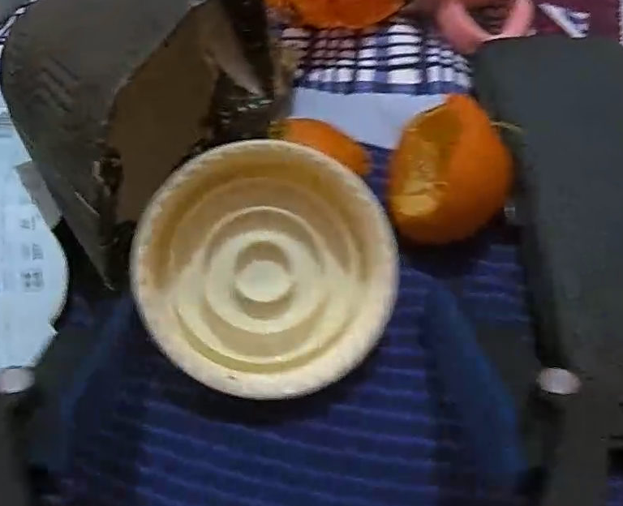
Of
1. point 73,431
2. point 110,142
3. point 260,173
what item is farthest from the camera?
point 260,173

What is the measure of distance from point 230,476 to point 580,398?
80 mm

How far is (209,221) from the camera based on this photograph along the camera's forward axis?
0.411 ft

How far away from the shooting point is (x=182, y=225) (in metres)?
0.12

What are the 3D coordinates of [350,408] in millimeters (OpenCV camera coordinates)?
(10, 40, 122)

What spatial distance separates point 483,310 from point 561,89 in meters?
0.09

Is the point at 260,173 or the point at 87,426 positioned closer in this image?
the point at 87,426

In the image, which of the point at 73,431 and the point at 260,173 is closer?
the point at 73,431

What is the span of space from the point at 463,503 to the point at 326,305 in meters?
0.06

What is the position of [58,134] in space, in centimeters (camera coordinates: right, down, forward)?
(-6.0, -2.6, 10.5)

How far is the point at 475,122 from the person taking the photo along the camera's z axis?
12.9cm

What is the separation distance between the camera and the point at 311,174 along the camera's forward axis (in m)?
0.12

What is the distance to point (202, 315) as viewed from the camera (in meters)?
0.12

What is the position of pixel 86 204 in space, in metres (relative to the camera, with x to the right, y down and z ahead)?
(-0.051, -0.009, 0.105)

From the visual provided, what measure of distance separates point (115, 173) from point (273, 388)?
6.1 centimetres

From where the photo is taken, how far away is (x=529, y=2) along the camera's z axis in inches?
7.57

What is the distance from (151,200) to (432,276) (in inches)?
3.11

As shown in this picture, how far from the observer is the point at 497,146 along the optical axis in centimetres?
13.0

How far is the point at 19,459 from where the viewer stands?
58 mm

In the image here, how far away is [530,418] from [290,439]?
63 millimetres

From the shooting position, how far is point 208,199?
12.3cm

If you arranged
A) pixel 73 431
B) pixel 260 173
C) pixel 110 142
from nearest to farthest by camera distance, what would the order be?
1. pixel 73 431
2. pixel 110 142
3. pixel 260 173

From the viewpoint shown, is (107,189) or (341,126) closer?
(107,189)
